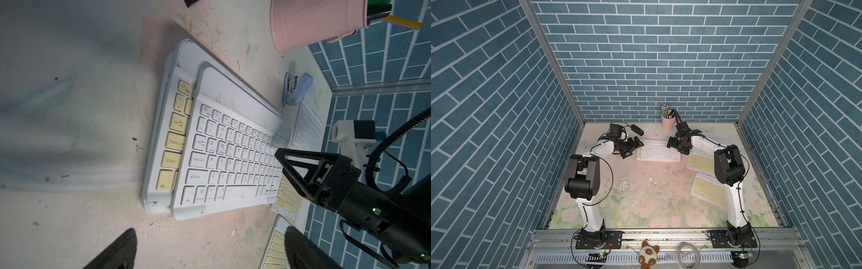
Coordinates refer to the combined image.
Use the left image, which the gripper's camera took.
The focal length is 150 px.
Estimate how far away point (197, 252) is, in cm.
21.3
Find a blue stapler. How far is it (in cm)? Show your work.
Position in the image: (297, 89)
Opposite edges: (296, 104), (298, 77)
Apparent span = sqrt((298 - 296)**2 + (104 - 77)**2) = 27 px
True span ~ 5.2 cm
Distance from the camera = focal length * true span / apparent span = 150 * 5.2 / 27 = 28.9 cm
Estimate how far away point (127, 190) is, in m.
0.139
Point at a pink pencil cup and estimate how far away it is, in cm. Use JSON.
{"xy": [310, 23], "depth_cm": 21.6}
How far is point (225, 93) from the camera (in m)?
0.167
